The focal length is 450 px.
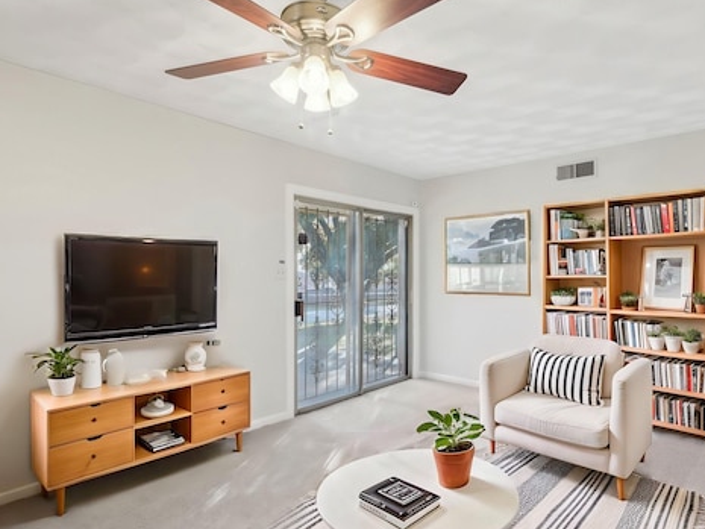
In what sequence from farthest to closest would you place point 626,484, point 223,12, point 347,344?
point 347,344 → point 626,484 → point 223,12

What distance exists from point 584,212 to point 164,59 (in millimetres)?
3642

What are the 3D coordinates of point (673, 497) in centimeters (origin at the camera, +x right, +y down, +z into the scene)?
(183, 133, 239)

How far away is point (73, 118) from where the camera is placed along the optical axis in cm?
291

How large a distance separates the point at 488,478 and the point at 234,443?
2141mm

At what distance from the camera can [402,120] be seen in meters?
3.41

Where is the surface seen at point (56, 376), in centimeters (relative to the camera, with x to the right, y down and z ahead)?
(-166, 64, 268)

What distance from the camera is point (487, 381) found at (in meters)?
2.94

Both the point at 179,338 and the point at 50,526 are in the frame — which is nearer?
the point at 50,526

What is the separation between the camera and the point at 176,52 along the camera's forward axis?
97.1 inches

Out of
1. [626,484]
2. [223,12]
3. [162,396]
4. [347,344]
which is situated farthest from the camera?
[347,344]

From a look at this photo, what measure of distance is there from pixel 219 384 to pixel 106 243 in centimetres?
116

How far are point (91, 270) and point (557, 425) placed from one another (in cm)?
298

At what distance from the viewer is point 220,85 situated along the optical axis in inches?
114

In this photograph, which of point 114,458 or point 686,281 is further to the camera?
point 686,281

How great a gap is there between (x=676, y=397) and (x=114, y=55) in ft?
14.9

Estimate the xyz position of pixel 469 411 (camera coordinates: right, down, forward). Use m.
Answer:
(1.10, 1.38, 4.10)

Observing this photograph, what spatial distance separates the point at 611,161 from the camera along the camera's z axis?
3924mm

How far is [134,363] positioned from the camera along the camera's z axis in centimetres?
316

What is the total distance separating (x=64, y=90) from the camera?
287 centimetres

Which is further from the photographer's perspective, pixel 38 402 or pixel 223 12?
pixel 38 402

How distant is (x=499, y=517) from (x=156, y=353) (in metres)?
2.54

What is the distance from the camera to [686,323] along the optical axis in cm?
354
